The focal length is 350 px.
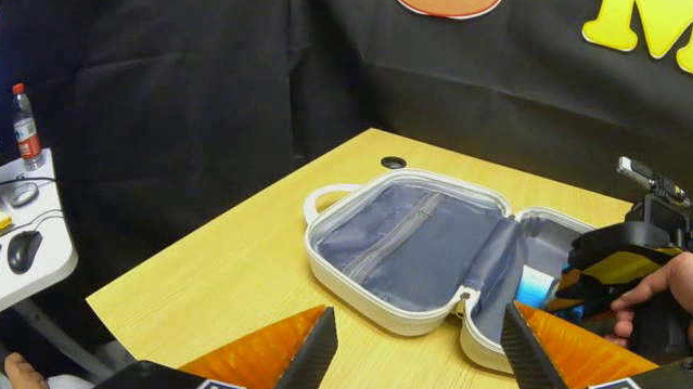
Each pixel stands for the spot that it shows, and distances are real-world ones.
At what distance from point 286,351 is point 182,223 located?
785mm

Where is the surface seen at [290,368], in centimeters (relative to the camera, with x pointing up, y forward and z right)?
(-6.8, 10.4, -2.3)

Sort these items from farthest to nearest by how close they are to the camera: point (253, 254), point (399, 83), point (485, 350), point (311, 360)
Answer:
point (399, 83), point (253, 254), point (485, 350), point (311, 360)

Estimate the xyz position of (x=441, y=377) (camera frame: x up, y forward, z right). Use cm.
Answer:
(-20.8, 28.6, 8.1)

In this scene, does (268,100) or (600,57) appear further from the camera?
(268,100)

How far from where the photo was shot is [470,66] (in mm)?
607

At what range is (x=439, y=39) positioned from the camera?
61.1 cm

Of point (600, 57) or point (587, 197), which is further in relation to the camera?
point (587, 197)

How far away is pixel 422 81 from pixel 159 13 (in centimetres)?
58.9

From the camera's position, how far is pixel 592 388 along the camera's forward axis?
0.062 metres

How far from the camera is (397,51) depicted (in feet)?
2.210

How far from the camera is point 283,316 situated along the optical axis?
0.352 metres

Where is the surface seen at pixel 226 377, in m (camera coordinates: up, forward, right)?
(-0.068, 0.094, -0.044)

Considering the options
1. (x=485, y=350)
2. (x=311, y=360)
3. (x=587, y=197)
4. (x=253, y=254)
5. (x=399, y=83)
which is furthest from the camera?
(x=399, y=83)

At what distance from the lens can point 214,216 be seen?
836 mm

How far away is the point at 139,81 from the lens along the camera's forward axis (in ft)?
1.888

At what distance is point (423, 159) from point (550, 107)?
288 mm

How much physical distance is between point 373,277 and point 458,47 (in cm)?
53.3

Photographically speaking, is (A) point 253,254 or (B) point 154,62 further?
(B) point 154,62

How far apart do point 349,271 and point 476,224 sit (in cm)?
19.8

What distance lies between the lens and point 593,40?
441mm

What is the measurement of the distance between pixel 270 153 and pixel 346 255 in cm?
53.0

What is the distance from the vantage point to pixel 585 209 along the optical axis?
0.536 metres
